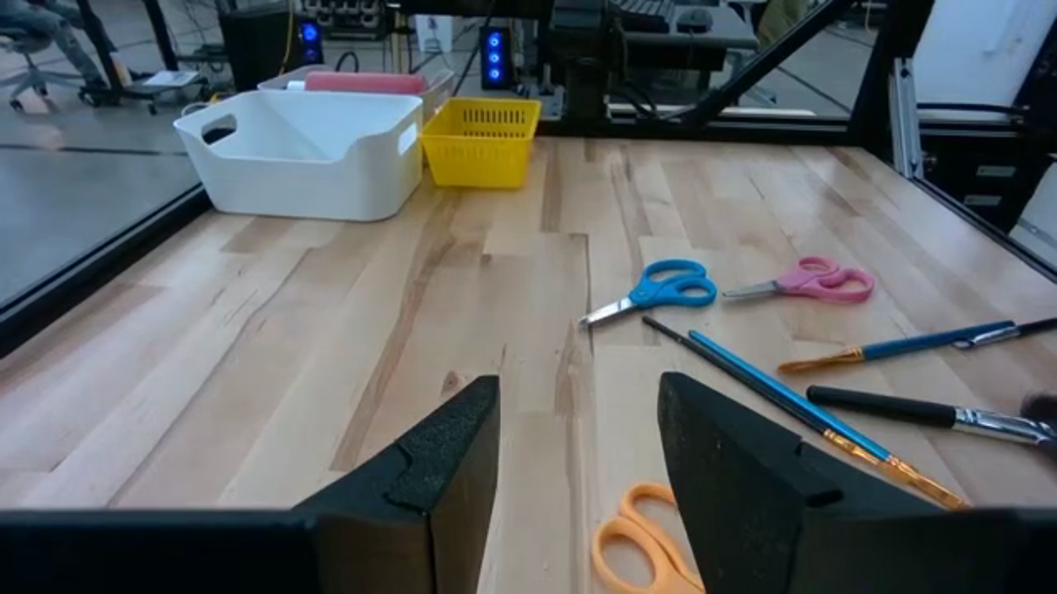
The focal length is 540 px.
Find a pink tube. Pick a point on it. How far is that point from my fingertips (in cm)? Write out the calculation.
Where the fingertips would meet: pixel (582, 396), depth ~ 11.0 cm
Pink tube: pixel (359, 81), depth ~ 60.0 cm
Forward = object depth - fingertip depth = 60.0 - 11.0 = 49.0 cm
Right of the fingertips ~ -20.6 cm
Down from the fingertips ~ -26.9 cm
Total distance = sqrt(forward**2 + right**2 + down**2) = sqrt(49.0**2 + (-20.6)**2 + (-26.9)**2) = 59.6 cm
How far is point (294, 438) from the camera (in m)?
0.279
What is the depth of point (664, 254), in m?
0.449
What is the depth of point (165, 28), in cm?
391.7
